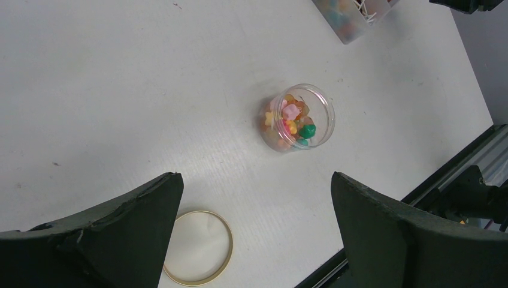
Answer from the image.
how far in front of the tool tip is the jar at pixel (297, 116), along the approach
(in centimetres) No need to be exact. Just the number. 16
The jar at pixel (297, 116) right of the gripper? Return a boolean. True
